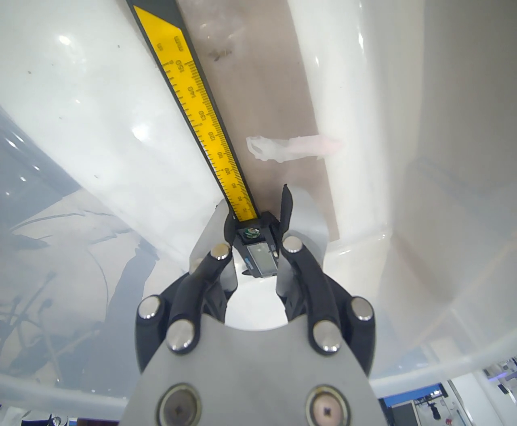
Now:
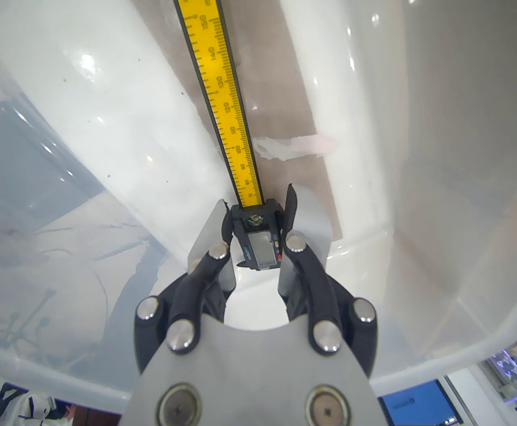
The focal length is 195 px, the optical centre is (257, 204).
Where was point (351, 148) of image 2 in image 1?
[354, 149]
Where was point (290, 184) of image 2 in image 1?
[285, 185]
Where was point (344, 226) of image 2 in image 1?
[342, 227]
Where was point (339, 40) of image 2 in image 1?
[350, 27]
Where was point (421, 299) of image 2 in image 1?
[416, 303]
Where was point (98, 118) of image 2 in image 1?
[70, 114]
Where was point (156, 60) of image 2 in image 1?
[132, 46]
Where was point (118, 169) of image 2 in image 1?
[97, 169]
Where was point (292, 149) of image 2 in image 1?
[290, 150]
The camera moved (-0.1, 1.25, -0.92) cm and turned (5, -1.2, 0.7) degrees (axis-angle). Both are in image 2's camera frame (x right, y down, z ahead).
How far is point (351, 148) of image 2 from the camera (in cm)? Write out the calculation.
Match in image 1: (354, 149)
Lens distortion: small
Without the rotation = (354, 149) rotated by (-5, 1.2, -0.7) degrees = (356, 165)
Shift in y = 165 - 148 = 17 px
Pixels from centre = 165 - 204 = -39 px
Depth = (focal length * move down - pixels from centre * move ahead) / shift = (195 * 1.25 - (-39) * (-0.92)) / 17 = (243.75 - 35.88) / 17 = 207.87 / 17 = 12.2 cm
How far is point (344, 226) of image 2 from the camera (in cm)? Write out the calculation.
Match in image 1: (342, 227)
Lens distortion: small
Without the rotation = (342, 227) rotated by (-5, 1.2, -0.7) degrees = (349, 244)
Shift in y = 244 - 226 = 18 px
Pixels from centre = 244 - 204 = 40 px
Depth = (focal length * move down - pixels from centre * move ahead) / shift = (195 * 1.25 - 40 * (-0.92)) / 18 = (243.75 - (-36.8)) / 18 = 280.55 / 18 = 15.6 cm
